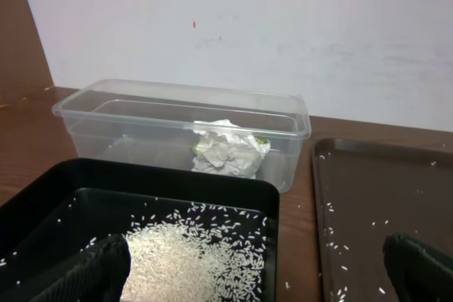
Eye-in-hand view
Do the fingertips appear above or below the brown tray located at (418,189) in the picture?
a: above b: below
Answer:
b: below
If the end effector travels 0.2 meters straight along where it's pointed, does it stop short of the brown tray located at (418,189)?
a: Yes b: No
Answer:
a: Yes
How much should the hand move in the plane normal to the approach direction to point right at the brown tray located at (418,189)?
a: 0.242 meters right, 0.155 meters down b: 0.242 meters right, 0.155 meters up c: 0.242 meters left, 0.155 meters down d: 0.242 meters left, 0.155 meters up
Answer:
a: 0.242 meters right, 0.155 meters down
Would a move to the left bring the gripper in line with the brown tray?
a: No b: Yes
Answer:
a: No
